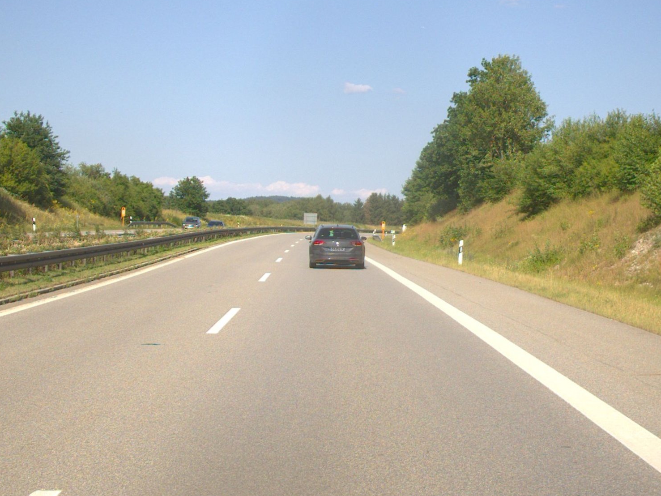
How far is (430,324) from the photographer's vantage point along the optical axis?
22.2 metres

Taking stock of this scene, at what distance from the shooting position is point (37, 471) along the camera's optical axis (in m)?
9.29

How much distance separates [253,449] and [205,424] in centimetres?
134

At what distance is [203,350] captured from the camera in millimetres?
17926

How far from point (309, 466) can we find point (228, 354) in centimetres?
781

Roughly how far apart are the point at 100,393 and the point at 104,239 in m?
28.8

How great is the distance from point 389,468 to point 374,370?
6.03m

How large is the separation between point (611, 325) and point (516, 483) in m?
13.6

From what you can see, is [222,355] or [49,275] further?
[49,275]

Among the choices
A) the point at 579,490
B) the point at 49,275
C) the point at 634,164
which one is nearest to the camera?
the point at 579,490

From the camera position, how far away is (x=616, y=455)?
9.94 meters

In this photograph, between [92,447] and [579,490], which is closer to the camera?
[579,490]

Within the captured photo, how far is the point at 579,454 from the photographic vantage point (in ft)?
32.9

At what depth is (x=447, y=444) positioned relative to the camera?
10.6m

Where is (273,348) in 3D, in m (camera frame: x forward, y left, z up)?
(18.11, 0.68, -1.18)

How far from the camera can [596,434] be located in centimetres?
1098

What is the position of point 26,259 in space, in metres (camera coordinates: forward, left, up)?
(30.43, 6.01, -0.22)

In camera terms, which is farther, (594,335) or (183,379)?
(594,335)

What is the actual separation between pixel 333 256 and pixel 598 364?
31.0 m

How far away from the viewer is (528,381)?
14471 millimetres

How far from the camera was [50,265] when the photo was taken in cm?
3544

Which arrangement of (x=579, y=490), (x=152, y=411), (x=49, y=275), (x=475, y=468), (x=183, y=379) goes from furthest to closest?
(x=49, y=275), (x=183, y=379), (x=152, y=411), (x=475, y=468), (x=579, y=490)

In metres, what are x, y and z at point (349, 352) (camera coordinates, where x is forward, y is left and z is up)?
(17.50, -0.22, -1.19)
